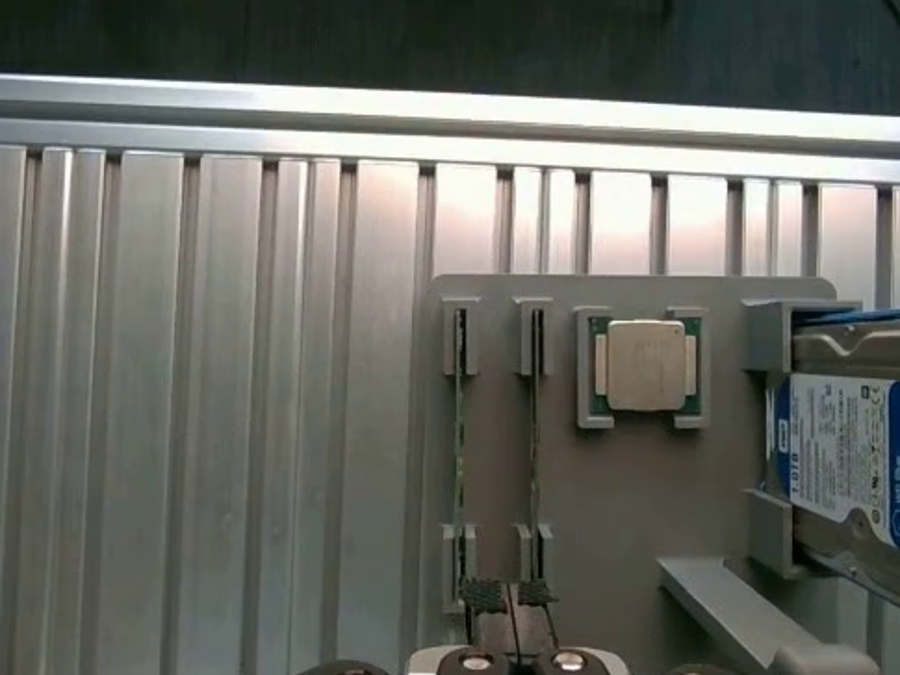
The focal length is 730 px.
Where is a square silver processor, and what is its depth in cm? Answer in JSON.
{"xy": [646, 349], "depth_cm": 35.1}
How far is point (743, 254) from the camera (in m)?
0.38
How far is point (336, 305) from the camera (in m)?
0.37
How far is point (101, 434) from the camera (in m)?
0.36
